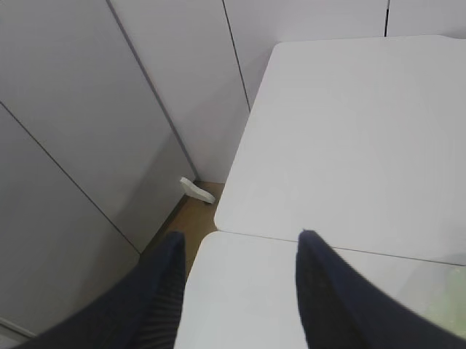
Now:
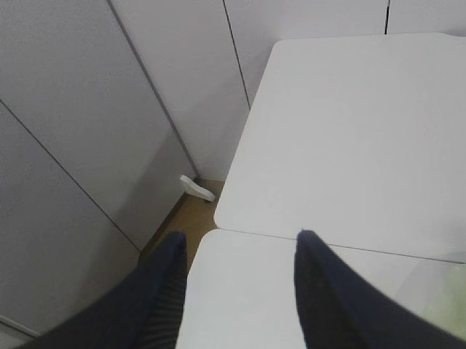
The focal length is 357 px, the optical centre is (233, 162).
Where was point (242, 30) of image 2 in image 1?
[243, 32]
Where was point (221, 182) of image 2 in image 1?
[221, 184]
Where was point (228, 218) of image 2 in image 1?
[228, 220]
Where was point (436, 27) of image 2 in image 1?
[436, 30]
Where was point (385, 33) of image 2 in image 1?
[385, 36]
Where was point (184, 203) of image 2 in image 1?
[184, 205]
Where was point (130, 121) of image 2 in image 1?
[130, 123]
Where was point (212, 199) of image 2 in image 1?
[212, 201]
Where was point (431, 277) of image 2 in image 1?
[432, 279]
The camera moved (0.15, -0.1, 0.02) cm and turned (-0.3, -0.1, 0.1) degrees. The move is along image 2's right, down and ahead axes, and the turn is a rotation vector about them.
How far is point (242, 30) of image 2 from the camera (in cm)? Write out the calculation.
Match in image 1: (243, 32)
Lens distortion: small
With the camera's turn undone = (243, 32) rotated by (0.3, 0.1, -0.1) degrees = (243, 30)
Disparity in x = 243 - 242 = 1 px, too small to triangulate
Depth ~ 100.2 cm
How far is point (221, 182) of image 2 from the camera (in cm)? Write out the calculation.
Match in image 1: (221, 184)
Lens distortion: small
With the camera's turn undone = (221, 184) rotated by (0.3, 0.1, -0.1) degrees = (222, 182)
Disparity in x = 222 - 221 = 1 px, too small to triangulate
Depth ~ 165.5 cm
